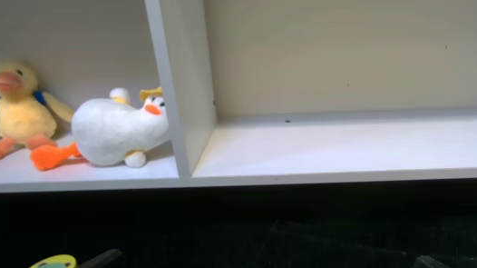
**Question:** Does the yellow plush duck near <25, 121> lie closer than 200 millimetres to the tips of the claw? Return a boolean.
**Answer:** False

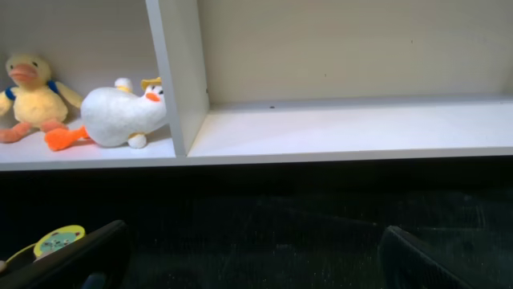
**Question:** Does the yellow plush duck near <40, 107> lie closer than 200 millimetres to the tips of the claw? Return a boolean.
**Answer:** False

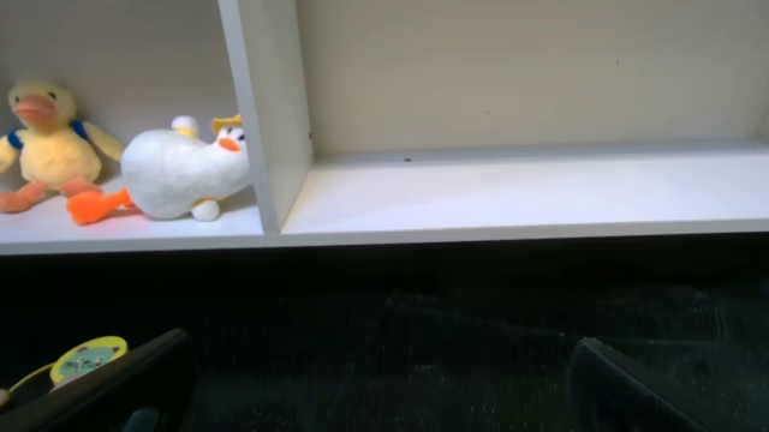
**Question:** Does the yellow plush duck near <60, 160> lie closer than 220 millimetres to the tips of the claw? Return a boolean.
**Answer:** False

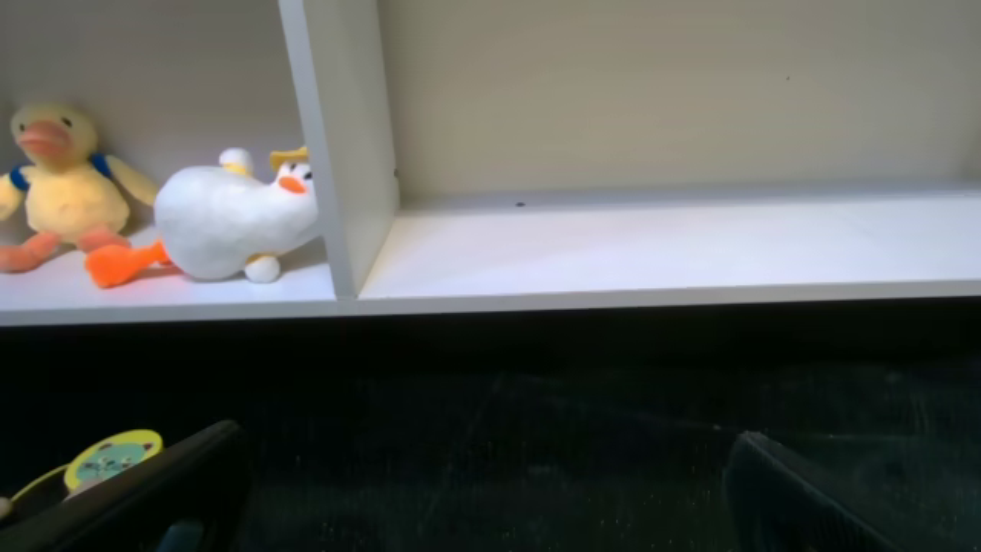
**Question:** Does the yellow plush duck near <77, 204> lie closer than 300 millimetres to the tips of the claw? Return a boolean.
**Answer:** False

